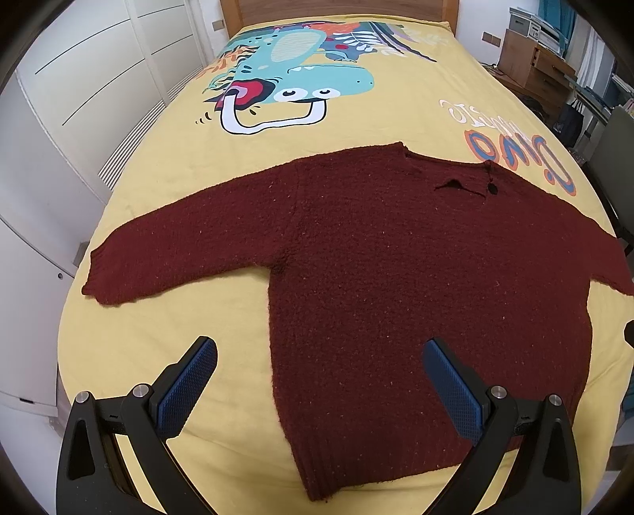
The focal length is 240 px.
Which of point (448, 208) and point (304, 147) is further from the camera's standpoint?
point (304, 147)

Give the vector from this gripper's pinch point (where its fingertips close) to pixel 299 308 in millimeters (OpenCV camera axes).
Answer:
(-21, 8, 110)

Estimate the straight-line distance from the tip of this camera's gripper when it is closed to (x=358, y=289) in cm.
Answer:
11.9

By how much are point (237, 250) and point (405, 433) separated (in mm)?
268

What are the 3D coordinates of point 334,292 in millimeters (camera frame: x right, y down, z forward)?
(14, 27, 244)

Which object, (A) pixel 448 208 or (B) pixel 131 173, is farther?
(B) pixel 131 173

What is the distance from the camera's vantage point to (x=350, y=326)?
0.749ft

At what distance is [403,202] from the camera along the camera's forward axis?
28.7 centimetres

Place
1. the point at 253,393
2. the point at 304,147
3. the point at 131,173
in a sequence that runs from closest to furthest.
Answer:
the point at 253,393 → the point at 304,147 → the point at 131,173

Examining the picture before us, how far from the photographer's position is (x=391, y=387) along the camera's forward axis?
0.199 meters

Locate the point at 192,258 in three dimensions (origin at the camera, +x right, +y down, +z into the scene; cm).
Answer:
(-16.7, -1.0, 28.7)

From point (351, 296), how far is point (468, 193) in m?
0.233

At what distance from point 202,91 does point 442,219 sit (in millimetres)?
827

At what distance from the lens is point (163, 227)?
1.022ft

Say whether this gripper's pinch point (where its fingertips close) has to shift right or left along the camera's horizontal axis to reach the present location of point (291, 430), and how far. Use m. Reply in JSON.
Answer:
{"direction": "left", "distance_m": 0.027}

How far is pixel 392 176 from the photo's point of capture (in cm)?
30.8

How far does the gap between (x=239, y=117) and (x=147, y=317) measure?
445 mm

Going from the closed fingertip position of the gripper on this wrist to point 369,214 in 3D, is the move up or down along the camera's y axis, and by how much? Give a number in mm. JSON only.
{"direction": "up", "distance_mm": 96}

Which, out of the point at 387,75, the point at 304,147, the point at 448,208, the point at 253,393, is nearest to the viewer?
the point at 253,393

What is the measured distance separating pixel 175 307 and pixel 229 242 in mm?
112

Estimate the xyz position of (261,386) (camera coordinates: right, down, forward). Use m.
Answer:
(-0.061, 0.124, 0.226)

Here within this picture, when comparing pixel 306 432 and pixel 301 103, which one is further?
pixel 301 103

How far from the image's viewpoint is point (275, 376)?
21.7cm

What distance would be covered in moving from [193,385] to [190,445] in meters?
0.222

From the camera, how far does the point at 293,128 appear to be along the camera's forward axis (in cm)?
40.5

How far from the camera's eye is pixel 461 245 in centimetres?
25.8

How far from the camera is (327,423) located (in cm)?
19.0
